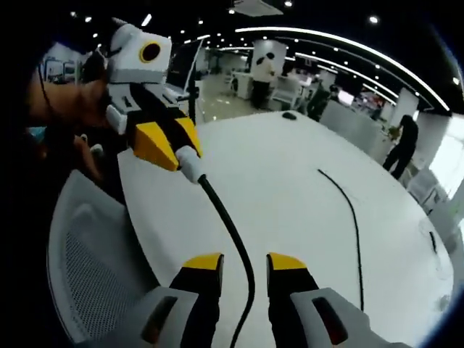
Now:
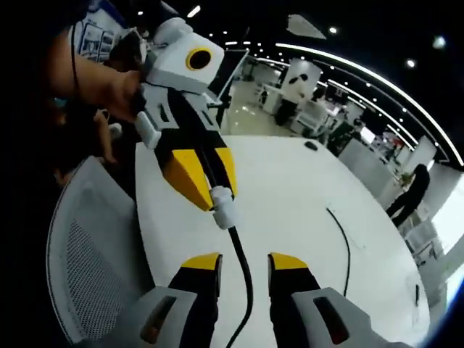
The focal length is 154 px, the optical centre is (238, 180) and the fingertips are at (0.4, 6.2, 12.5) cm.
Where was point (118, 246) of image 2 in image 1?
[116, 252]
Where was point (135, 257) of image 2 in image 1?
[134, 260]
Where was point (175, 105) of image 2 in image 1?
[137, 94]
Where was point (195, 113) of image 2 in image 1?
[155, 97]
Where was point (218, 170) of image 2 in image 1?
[180, 134]
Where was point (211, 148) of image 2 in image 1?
[171, 120]
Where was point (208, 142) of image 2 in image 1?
[169, 116]
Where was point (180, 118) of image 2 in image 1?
[142, 103]
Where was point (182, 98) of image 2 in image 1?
[142, 88]
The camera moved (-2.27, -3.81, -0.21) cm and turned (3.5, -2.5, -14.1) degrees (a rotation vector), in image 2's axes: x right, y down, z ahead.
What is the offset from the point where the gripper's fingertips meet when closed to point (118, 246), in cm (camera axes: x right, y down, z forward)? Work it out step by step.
Match in image 1: (116, 252)
Lens distortion: too large to triangulate
Estimated depth: about 20.2 cm
Right of the camera: about -22.6 cm
Down from the camera: about 12.6 cm
From the fingertips = (right, down, depth) - fingertips = (-22.6, 12.6, 20.2) - (0.4, 6.2, 12.5) = (-23.0, 6.4, 7.7) cm
Is that point where the fingertips would close? no
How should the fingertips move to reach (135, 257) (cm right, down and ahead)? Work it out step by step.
Match in image 1: (134, 260)
Lens distortion: too large to triangulate
Estimated depth: about 22.2 cm
Right of the camera: about -20.3 cm
Down from the camera: about 15.3 cm
From the fingertips = (right, down, depth) - fingertips = (-20.3, 15.3, 22.2) - (0.4, 6.2, 12.5) = (-20.7, 9.1, 9.7) cm
Is that point where the fingertips would close? no
